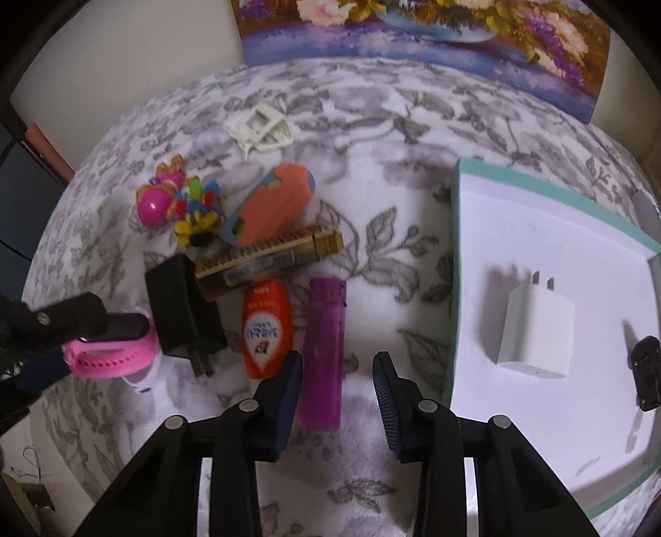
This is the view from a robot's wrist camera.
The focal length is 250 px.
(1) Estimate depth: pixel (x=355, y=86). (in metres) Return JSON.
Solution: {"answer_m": 0.217}
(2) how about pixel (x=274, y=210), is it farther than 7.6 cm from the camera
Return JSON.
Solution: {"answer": true}
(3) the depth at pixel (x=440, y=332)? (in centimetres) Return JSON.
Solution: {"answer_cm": 12.9}
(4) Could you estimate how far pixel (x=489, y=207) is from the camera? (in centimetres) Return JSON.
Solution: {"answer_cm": 14.6}
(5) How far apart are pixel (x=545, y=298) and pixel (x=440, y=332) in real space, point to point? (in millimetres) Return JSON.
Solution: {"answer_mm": 62}
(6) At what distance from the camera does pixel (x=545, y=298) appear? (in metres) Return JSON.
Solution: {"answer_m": 0.096}
